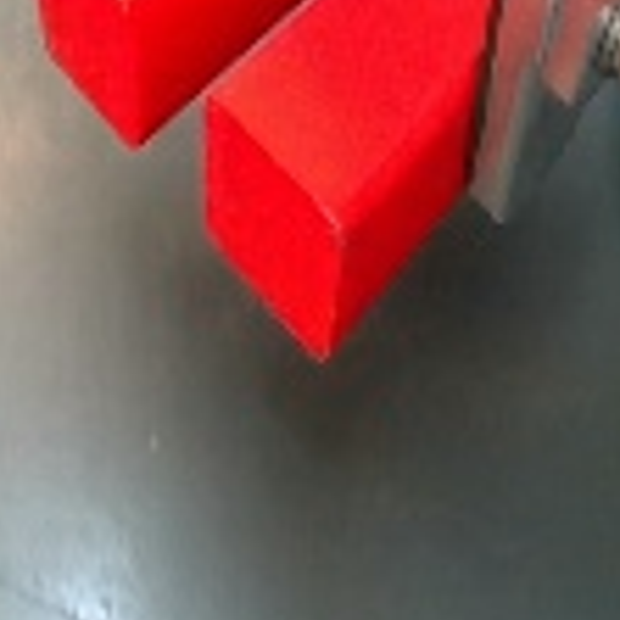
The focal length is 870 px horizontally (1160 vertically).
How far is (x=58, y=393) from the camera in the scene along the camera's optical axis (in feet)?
0.535

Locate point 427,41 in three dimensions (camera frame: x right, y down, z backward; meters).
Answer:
(0.017, -0.030, -0.127)

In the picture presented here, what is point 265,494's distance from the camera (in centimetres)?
15.8

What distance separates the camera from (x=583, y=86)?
117 millimetres

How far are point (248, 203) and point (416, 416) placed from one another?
5.5 centimetres

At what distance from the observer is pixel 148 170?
0.596 ft

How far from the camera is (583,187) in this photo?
185 millimetres

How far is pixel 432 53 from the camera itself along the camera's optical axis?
0.414 ft

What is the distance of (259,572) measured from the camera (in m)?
0.153

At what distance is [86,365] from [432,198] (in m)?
0.072

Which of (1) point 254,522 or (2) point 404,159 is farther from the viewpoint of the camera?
(1) point 254,522

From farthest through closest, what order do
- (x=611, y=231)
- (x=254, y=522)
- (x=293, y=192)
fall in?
(x=611, y=231) > (x=254, y=522) > (x=293, y=192)

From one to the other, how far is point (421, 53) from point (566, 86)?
0.022 metres

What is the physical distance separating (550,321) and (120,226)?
0.087 meters

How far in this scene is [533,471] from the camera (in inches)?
6.37

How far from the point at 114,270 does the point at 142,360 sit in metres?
0.016

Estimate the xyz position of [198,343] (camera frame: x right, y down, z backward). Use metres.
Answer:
(-0.021, 0.004, -0.168)

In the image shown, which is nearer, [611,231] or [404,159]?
[404,159]

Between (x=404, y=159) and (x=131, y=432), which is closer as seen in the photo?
(x=404, y=159)

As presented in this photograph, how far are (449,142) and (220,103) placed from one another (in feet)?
0.111

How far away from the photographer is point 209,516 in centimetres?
15.6

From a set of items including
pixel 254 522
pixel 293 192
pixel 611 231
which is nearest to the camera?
pixel 293 192

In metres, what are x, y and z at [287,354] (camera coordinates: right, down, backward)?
(-0.004, 0.006, -0.168)
